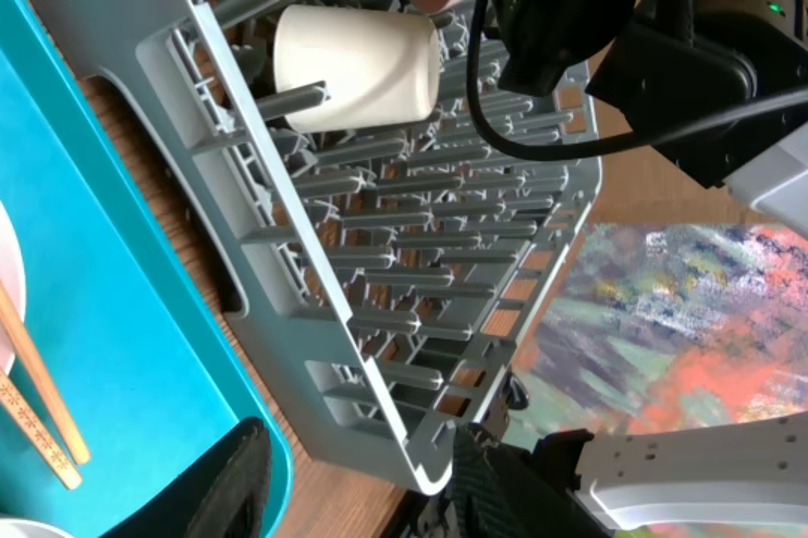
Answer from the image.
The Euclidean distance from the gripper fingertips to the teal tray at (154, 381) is 0.22m.
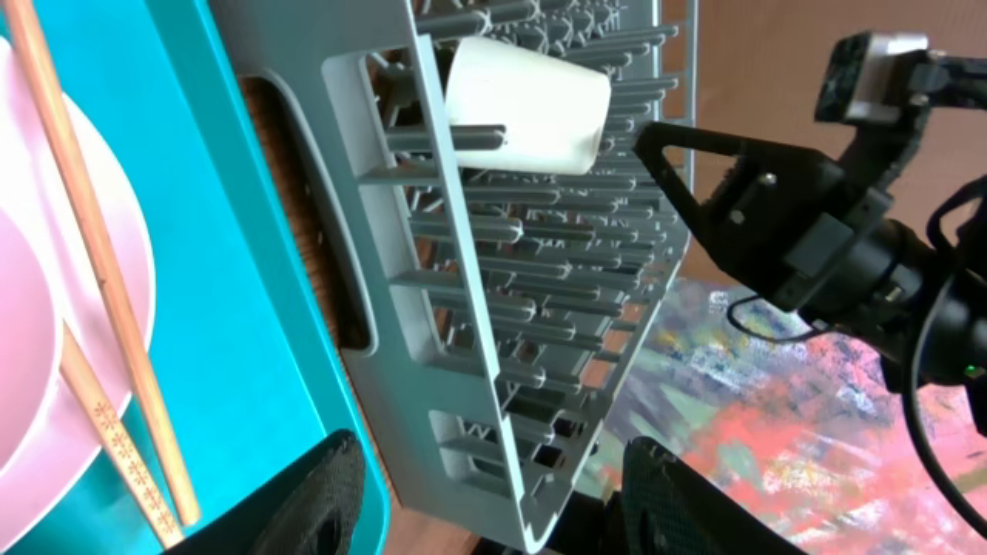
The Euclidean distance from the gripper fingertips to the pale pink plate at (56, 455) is 0.16m.
